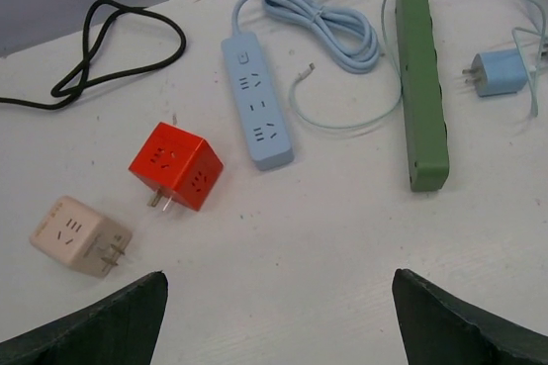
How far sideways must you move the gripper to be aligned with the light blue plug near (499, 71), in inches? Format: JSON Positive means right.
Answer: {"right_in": 8.2}
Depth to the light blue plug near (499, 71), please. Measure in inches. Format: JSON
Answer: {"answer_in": 15.2}
